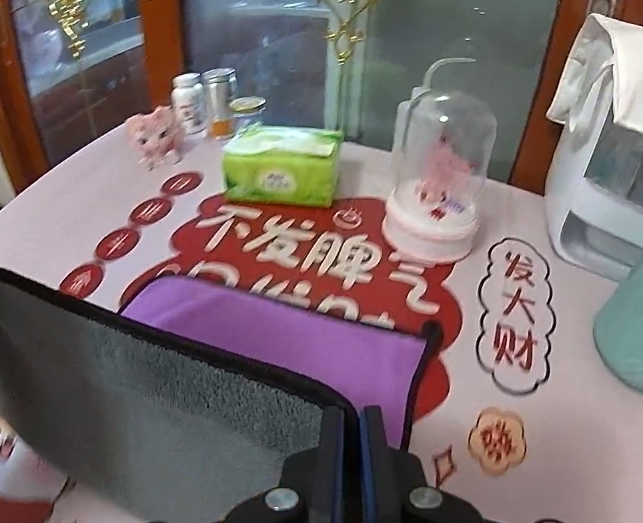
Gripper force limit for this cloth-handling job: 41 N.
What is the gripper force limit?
41 N
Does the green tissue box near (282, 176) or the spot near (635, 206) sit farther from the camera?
The green tissue box.
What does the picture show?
A gripper holds a grey and purple cloth with black edging over a table with a pink cover printed with Chinese characters.
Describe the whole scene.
A black gripper holds a cloth, grey on one side and purple on the other, above a table with a pink and red printed cover. On the table are a green tissue pack, a pink pig figurine, some small containers, a clear dome with pink items inside and a white appliance. Behind it are glass panels in brown wooden frames.
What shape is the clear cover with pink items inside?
It is a dome-topped cylinder, like a bell jar.
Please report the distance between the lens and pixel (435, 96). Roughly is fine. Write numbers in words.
Fourteen inches.
